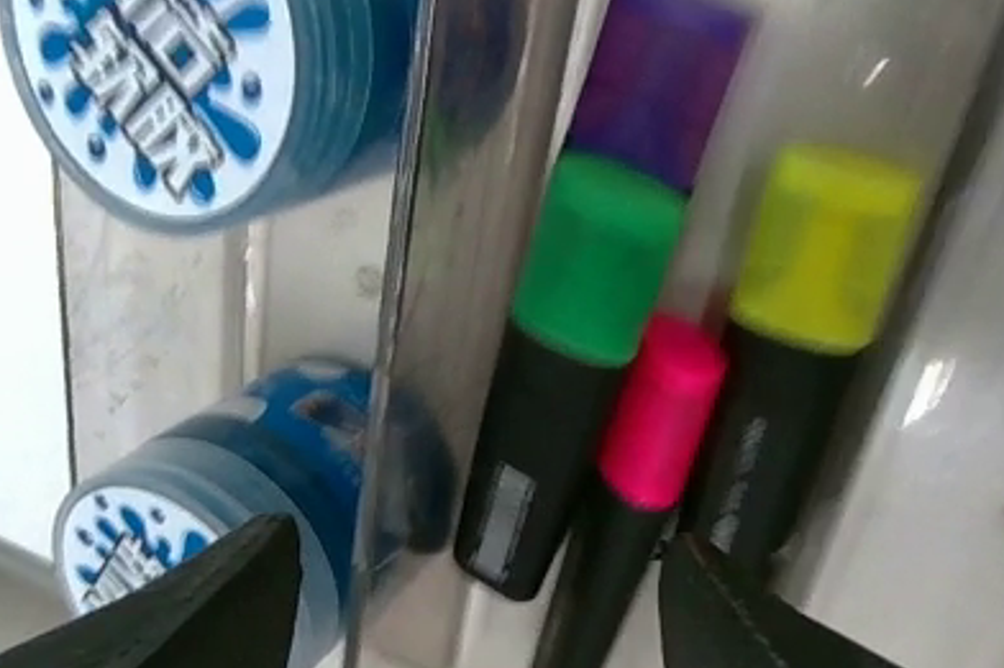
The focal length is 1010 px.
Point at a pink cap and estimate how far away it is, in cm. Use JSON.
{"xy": [654, 436], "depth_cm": 20.2}
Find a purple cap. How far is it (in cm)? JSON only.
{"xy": [672, 44], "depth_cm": 17.8}
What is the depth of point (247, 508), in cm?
20.4
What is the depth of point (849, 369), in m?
0.193
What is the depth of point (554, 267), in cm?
18.7
